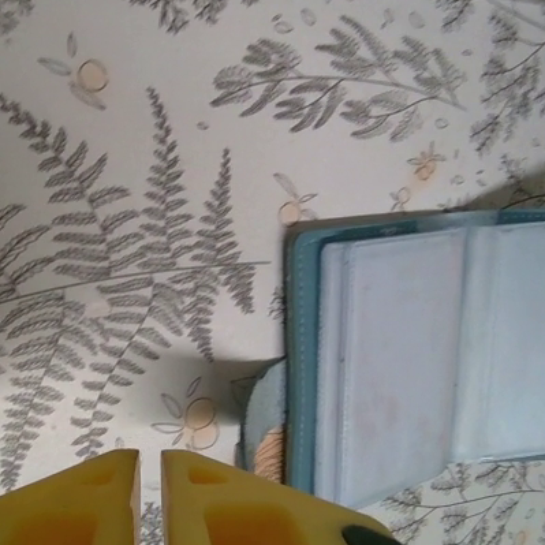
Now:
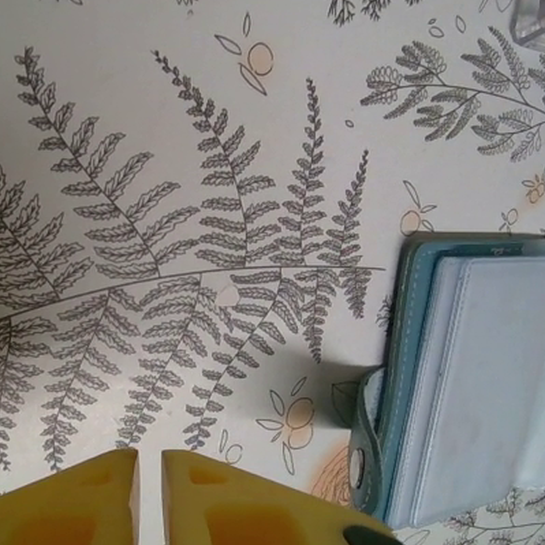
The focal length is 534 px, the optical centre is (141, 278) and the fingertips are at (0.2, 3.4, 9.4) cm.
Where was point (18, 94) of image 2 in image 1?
out of view
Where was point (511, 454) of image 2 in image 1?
[438, 429]
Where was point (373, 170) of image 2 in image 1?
[238, 167]
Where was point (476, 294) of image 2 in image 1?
[366, 276]
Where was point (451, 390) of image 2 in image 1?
[358, 374]
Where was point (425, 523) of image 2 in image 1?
[359, 507]
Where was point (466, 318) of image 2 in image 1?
[360, 302]
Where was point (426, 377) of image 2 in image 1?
[329, 364]
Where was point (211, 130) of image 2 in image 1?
[50, 150]
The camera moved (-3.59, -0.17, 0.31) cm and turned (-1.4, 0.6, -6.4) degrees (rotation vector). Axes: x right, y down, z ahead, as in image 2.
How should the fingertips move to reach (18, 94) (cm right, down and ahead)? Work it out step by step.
Match in image 1: out of view, so can't triangulate
Estimated depth ≈ 10.4 cm
Right of the camera = (x - centre x) * depth / focal length = (18 - 141) * 10.4 / 534 = -2.4 cm
Down from the camera = (y - centre y) * depth / focal length = (94 - 278) * 10.4 / 534 = -3.6 cm
From the fingertips = (right, down, depth) - fingertips = (-2.4, -3.6, 10.4) - (0.2, 3.4, 9.4) = (-2.6, -7.0, 1.0) cm
Would the fingertips close on that exact spot? no
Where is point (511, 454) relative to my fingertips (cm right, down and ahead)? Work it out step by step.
Match in image 1: (438, 429)
Lens distortion: small
Without the rotation = (438, 429) rotated by (1.4, -0.6, 6.4) degrees = (411, 446)
Shift in x = 411 - 511 = -100 px
Pixels from centre = 411 - 141 = 270 px
Depth = (focal length * move right - pixels from centre * move ahead) / shift = (534 * (-3.59) - 270 * 0.31) / (-100) = (-1917.06 - 83.7) / (-100) = -2000.76 / (-100) = 20.0 cm
Right of the camera ≈ 14.1 cm
Down from the camera ≈ 6.7 cm
From the fingertips = (right, down, depth) - fingertips = (14.1, 6.7, 20.0) - (0.2, 3.4, 9.4) = (13.9, 3.3, 10.6) cm
Would the fingertips close on that exact spot? no
